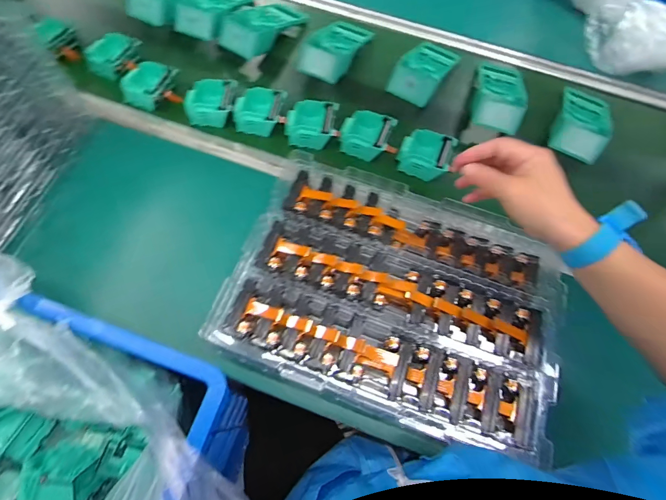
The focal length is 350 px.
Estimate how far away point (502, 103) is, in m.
0.654
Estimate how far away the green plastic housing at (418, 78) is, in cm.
68.3
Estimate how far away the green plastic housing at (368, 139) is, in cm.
60.4
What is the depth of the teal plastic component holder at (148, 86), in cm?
62.0
